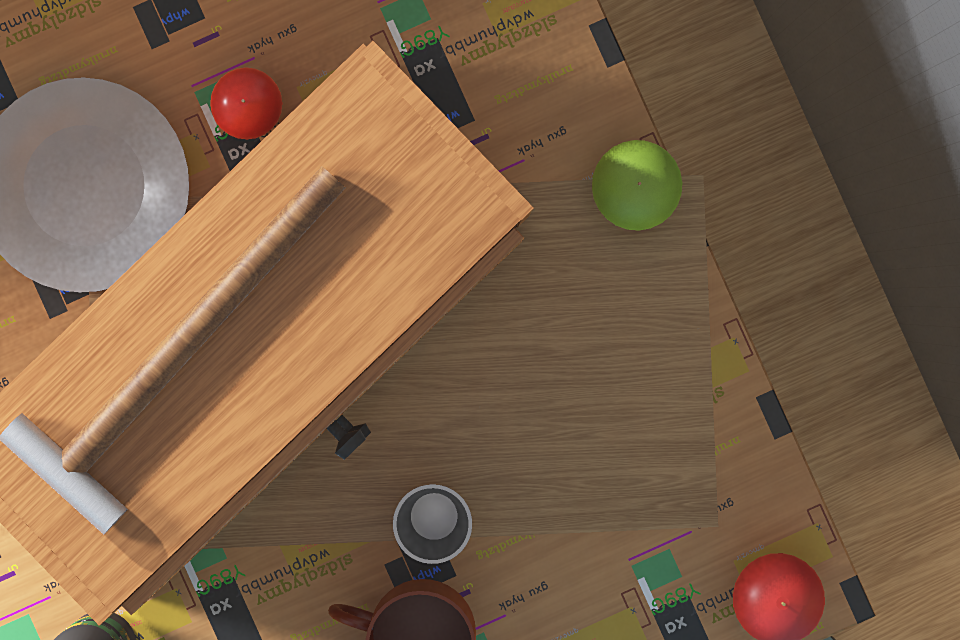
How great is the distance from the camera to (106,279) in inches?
103.49

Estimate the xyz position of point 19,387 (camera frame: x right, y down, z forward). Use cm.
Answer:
(-35.7, 5.2, 239.4)

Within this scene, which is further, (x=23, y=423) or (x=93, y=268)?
(x=93, y=268)

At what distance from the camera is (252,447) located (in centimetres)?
239.4

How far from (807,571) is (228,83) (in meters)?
0.64

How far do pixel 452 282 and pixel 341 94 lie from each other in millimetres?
169

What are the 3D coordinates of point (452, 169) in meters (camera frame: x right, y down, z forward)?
(-0.021, -0.117, 2.392)

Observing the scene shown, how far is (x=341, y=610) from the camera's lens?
256.5 centimetres

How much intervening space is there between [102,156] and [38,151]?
55mm

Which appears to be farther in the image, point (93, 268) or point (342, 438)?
point (93, 268)

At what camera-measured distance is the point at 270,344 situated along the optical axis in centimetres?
239.3

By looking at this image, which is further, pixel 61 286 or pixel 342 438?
pixel 61 286

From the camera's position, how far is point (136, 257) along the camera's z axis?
263.1cm

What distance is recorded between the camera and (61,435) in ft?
7.85

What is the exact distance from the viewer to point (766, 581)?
2.58 metres

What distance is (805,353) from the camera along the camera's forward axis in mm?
3535

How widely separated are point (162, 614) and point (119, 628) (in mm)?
65
